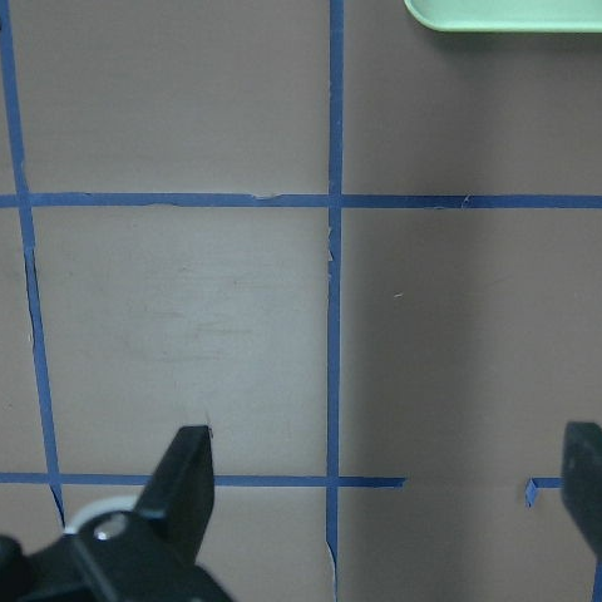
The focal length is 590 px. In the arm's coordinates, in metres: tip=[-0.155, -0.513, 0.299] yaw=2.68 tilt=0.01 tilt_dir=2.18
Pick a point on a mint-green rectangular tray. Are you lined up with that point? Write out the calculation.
Mint-green rectangular tray: pixel (518, 18)
Spot straight below the gripper: (363, 267)
Gap right in the image ≈ 0.109 m
Gap up in the image ≈ 0.175 m
Image right, in the arm's axes = (cos(yaw), sin(yaw)) = (cos(2.68), sin(2.68)) = (-0.895, 0.445)
Image up, in the arm's axes = (-sin(yaw), cos(yaw)) = (-0.445, -0.895)
Move = gap right × image right + gap up × image up = 0.109 × (-0.895, 0.445) + 0.175 × (-0.445, -0.895) = (-0.175, -0.108) m
Target = tip + move = (-0.155, -0.513) + (-0.175, -0.108) = (-0.330, -0.621) m
Length of the move = √((-0.175)² + (-0.108)²) = 0.206 m
Lined up (within 0.02 m)? 0.206 ≥ 0.02, so no
